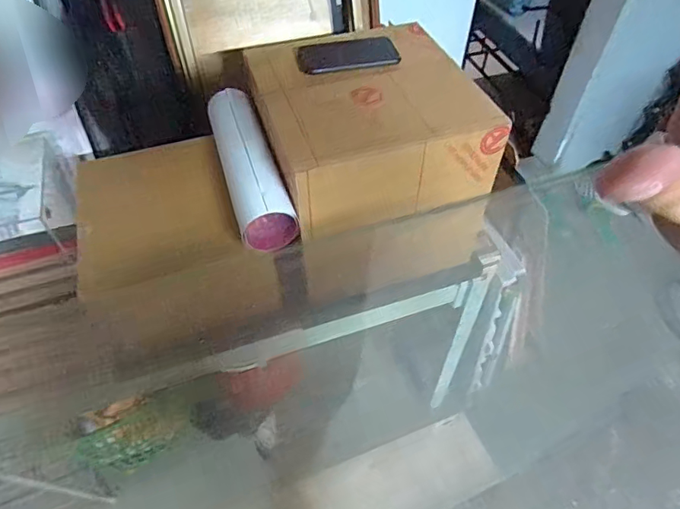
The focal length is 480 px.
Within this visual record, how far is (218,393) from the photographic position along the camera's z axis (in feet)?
4.446

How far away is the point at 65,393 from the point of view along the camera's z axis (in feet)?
4.036

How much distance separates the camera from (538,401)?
4.932 feet

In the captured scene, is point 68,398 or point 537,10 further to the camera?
point 537,10

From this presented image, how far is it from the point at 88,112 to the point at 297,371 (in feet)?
2.917

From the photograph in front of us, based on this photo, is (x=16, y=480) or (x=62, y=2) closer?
(x=62, y=2)

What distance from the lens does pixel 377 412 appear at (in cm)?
143.6

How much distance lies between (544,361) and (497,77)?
5.170 feet

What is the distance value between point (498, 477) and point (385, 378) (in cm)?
41.9

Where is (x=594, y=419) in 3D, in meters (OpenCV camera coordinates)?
(0.741, 0.482, 1.403)

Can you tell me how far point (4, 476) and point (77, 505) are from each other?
19.2 cm

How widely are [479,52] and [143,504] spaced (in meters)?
2.447

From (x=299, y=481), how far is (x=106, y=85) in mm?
1100

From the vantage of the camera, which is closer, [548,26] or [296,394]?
[296,394]

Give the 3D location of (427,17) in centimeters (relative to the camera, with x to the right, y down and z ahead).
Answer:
(29.3, -79.1, 160.7)

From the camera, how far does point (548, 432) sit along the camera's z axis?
147.6 cm

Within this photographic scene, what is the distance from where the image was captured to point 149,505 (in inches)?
51.07

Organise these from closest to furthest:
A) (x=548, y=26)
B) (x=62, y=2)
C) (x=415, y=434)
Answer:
(x=62, y=2) → (x=415, y=434) → (x=548, y=26)

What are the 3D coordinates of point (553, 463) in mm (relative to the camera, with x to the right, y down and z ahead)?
(627, 613, 1414)

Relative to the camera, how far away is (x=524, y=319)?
1.307m

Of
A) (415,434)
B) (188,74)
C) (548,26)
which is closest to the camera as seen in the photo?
(188,74)

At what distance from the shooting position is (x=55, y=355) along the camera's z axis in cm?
121.1

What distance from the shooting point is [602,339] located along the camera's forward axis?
1308 mm
